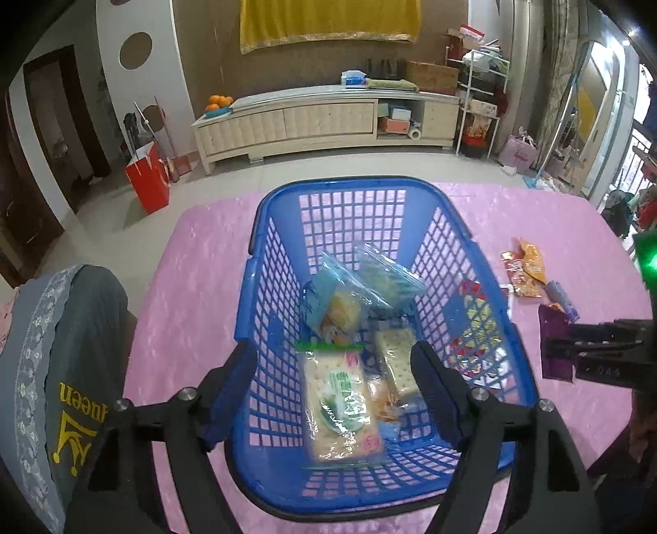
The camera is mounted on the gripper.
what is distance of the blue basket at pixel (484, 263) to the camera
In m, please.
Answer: About 0.169 m.
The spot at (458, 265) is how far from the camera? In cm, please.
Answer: About 19.6 cm.
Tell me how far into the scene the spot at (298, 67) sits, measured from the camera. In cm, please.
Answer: About 126.3 cm.
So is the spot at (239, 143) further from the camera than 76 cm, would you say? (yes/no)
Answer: Yes.
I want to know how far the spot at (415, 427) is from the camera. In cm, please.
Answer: About 20.4 cm.
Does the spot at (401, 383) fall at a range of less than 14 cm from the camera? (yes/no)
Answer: No.
